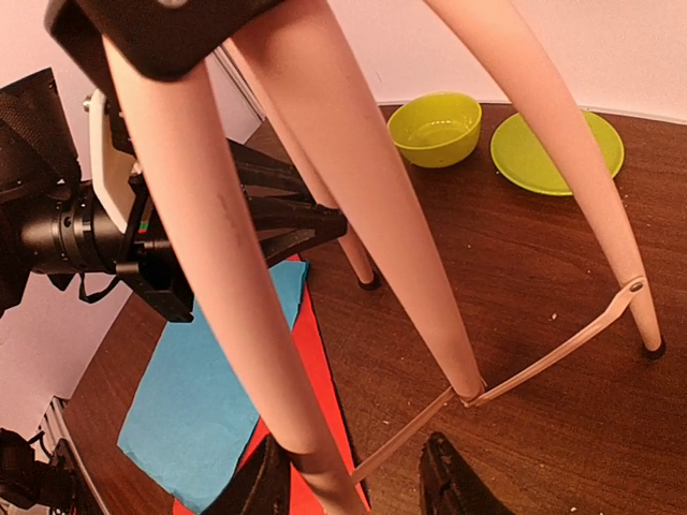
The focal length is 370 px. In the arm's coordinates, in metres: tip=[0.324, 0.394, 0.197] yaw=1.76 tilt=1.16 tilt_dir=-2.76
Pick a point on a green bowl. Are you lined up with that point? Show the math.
Green bowl: at (435, 129)
Where the gripper would land if lowered straight down: (354, 449)
Error right in the image: about 0.049 m
Error up in the image: about 0.383 m
Image right, in the arm's axes = (cos(yaw), sin(yaw)) = (cos(1.76), sin(1.76)) = (-0.188, 0.982)
Image up, in the arm's axes = (-sin(yaw), cos(yaw)) = (-0.982, -0.188)
Move = error right * image right + error up * image up = 0.049 * (-0.188, 0.982) + 0.383 * (-0.982, -0.188) = (-0.385, -0.024) m
Goal = tip + move = (0.324, 0.394) + (-0.385, -0.024) = (-0.061, 0.370) m
Distance to move = sqrt((-0.385)^2 + (-0.024)^2) = 0.386 m
Lined up (within 0.02 m)? 0.386 >= 0.02, so no
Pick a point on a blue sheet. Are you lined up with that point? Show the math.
Blue sheet: at (191, 417)
Where the gripper would land if lowered straight down: (354, 449)
Error right in the image: about -0.267 m
Error up in the image: about 0.070 m
Image right, in the arm's axes = (cos(yaw), sin(yaw)) = (cos(1.76), sin(1.76)) = (-0.188, 0.982)
Image up, in the arm's axes = (-sin(yaw), cos(yaw)) = (-0.982, -0.188)
Move = error right * image right + error up * image up = -0.267 * (-0.188, 0.982) + 0.070 * (-0.982, -0.188) = (-0.019, -0.275) m
Goal = tip + move = (0.324, 0.394) + (-0.019, -0.275) = (0.305, 0.119) m
Distance to move = sqrt((-0.019)^2 + (-0.275)^2) = 0.276 m
Lined up (within 0.02 m)? 0.276 >= 0.02, so no
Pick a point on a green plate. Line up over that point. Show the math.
Green plate: at (519, 156)
Where the gripper would land if lowered straight down: (354, 449)
Error right in the image: about 0.129 m
Error up in the image: about 0.300 m
Image right, in the arm's axes = (cos(yaw), sin(yaw)) = (cos(1.76), sin(1.76)) = (-0.188, 0.982)
Image up, in the arm's axes = (-sin(yaw), cos(yaw)) = (-0.982, -0.188)
Move = error right * image right + error up * image up = 0.129 * (-0.188, 0.982) + 0.300 * (-0.982, -0.188) = (-0.319, 0.070) m
Goal = tip + move = (0.324, 0.394) + (-0.319, 0.070) = (0.005, 0.464) m
Distance to move = sqrt((-0.319)^2 + 0.070^2) = 0.327 m
Lined up to begin with (within 0.02 m)? 0.327 >= 0.02, so no
